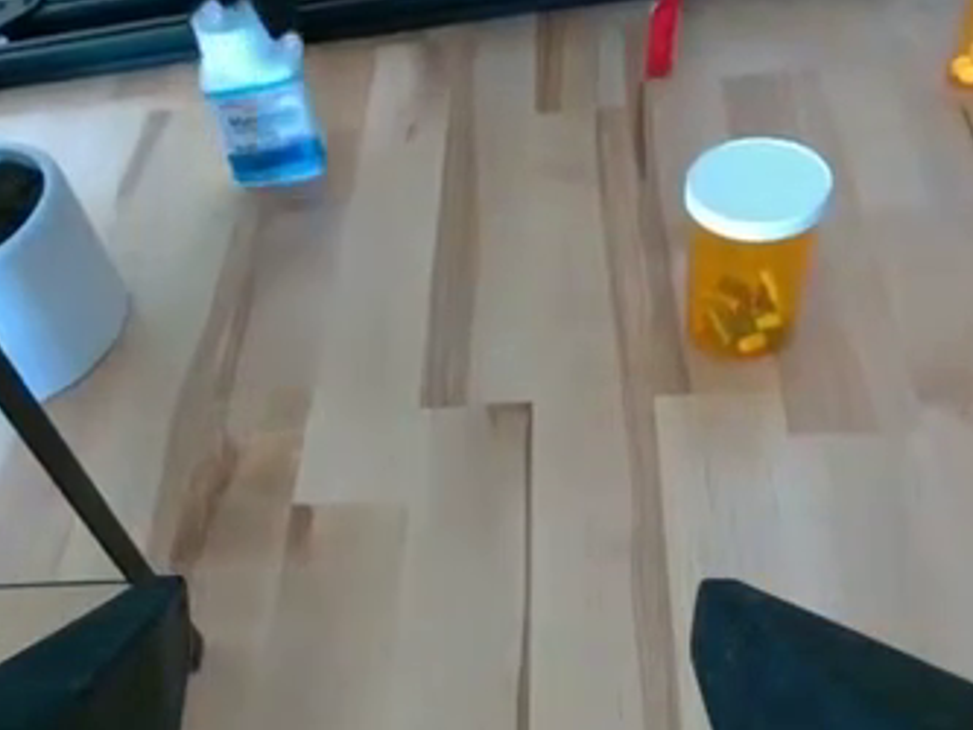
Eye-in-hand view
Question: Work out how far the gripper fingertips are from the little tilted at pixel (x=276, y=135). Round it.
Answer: Looks like 0.38 m.

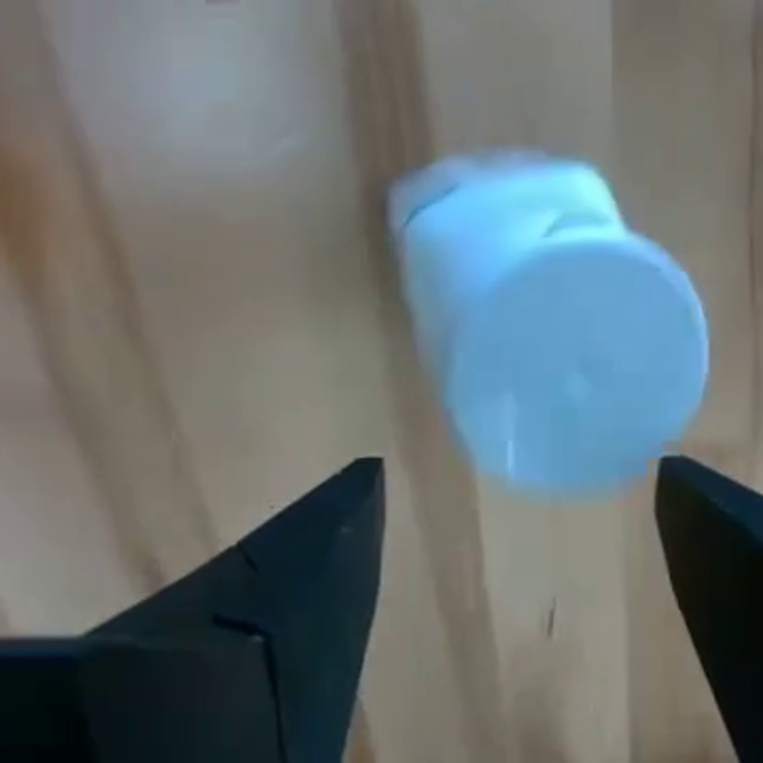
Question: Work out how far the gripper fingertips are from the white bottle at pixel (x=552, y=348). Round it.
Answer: Looks like 0.04 m.

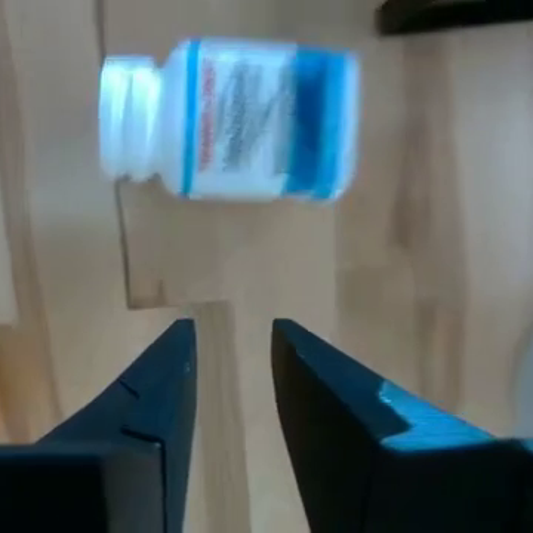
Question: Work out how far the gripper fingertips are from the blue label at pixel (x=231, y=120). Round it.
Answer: Looks like 0.07 m.

